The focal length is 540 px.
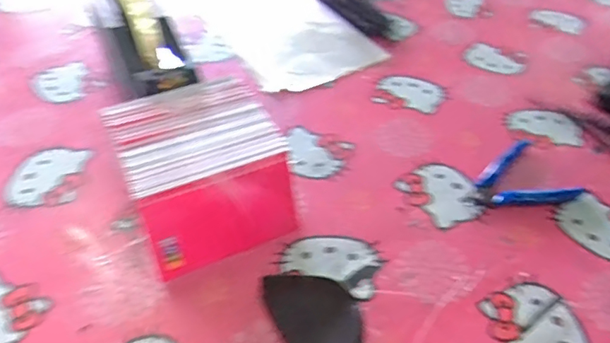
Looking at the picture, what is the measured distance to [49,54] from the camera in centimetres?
68.3

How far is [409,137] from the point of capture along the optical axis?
591 mm

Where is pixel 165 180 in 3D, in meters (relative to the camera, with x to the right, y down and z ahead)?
(-0.112, 0.007, 0.433)

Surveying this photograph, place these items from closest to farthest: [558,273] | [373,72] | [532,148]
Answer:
[558,273], [532,148], [373,72]

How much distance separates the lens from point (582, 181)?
1.831ft

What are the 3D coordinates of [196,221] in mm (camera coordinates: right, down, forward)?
(-90, 41, 447)

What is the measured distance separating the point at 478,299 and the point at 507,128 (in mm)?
240

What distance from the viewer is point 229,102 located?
0.502 metres

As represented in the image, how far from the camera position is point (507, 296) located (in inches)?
17.52

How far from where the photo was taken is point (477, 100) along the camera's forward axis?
2.109ft

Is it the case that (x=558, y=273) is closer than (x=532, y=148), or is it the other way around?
(x=558, y=273)

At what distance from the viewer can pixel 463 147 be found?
590mm

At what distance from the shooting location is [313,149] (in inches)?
22.42

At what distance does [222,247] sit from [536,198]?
1.000ft

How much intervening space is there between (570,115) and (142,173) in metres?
0.481

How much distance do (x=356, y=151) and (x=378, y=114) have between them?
69 mm

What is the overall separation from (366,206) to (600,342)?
22.3cm

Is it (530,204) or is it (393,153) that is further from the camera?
(393,153)

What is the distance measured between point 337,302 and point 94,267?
0.208 meters

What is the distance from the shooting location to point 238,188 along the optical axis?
45.4 cm

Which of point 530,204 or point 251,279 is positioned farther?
point 530,204

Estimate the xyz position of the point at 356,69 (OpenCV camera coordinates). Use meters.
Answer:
(0.066, -0.131, 0.683)

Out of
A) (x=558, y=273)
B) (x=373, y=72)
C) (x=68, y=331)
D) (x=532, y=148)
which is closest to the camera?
(x=68, y=331)
